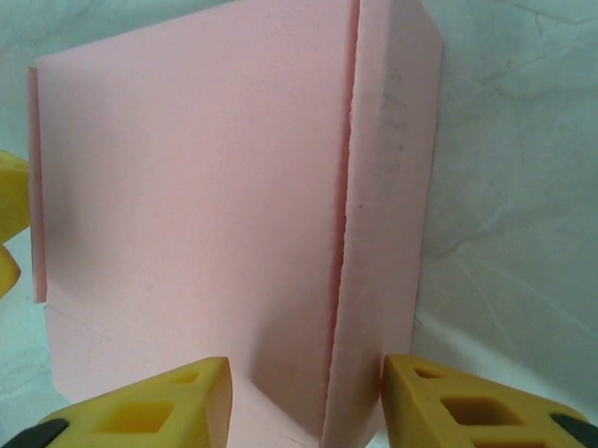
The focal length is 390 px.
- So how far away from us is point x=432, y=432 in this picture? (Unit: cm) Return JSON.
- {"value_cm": 6.0}
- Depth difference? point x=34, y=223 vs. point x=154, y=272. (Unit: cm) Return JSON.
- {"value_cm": 4.4}
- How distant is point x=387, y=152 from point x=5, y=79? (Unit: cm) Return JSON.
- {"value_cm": 31.0}
